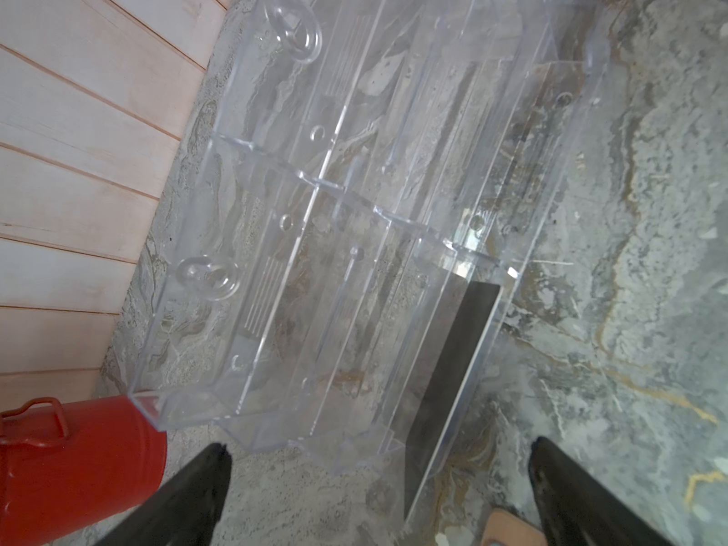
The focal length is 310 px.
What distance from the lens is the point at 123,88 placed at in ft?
1.029

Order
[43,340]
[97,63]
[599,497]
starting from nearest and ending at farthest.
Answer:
[599,497] < [97,63] < [43,340]

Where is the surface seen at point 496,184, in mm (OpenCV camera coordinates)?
(67, -42, 152)

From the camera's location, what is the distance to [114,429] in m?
0.248

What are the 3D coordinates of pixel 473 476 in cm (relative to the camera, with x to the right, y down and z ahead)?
(5.2, 8.9, 13.9)

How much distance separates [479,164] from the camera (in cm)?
15.8

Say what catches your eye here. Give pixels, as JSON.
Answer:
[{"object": "clear acrylic rack", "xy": [328, 235]}]

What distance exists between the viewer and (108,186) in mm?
334

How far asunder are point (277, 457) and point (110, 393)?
24.8cm

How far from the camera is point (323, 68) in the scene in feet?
0.749

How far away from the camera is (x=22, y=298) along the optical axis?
32.0cm

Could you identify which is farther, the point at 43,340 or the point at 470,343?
the point at 43,340

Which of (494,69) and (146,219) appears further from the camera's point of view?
(146,219)

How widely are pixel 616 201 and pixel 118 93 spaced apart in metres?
0.416

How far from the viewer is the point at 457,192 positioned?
0.162 metres

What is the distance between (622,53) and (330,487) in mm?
252

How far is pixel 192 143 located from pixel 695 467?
397mm

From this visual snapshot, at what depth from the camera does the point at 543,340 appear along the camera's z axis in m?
0.132
